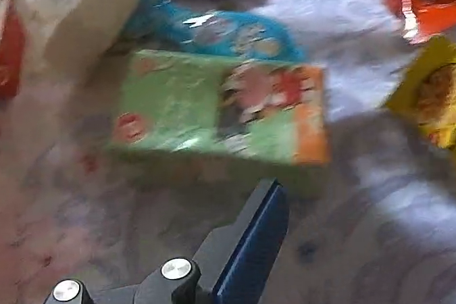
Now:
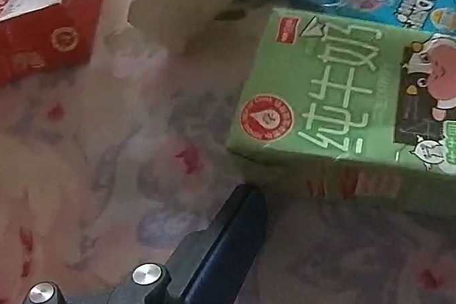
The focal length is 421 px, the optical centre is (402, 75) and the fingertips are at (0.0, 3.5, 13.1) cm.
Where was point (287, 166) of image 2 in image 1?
[147, 161]
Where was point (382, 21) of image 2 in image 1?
[218, 52]
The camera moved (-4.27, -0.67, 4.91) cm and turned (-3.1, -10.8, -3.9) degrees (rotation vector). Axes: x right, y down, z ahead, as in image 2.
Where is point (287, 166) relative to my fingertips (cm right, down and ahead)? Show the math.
In image 1: (147, 161)
Lens distortion: too large to triangulate
Estimated depth ≈ 10.8 cm
Right of the camera ≈ -3.1 cm
Down from the camera ≈ 2.5 cm
From the fingertips = (right, down, depth) - fingertips = (-3.1, 2.5, 10.8) - (0.0, 3.5, 13.1) = (-3.1, -1.0, -2.3) cm
Is that point where the fingertips would close? maybe
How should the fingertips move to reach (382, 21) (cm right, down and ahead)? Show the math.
In image 1: (218, 52)
Lens distortion: too large to triangulate
Estimated depth ≈ 15.9 cm
Right of the camera = (x - centre x) × depth / focal length = (382 - 402) × 15.9 / 421 = -0.8 cm
Down from the camera = (y - centre y) × depth / focal length = (21 - 75) × 15.9 / 421 = -2.0 cm
From the fingertips = (right, down, depth) - fingertips = (-0.8, -2.0, 15.9) - (0.0, 3.5, 13.1) = (-0.8, -5.5, 2.8) cm
Is that point where the fingertips would close? no
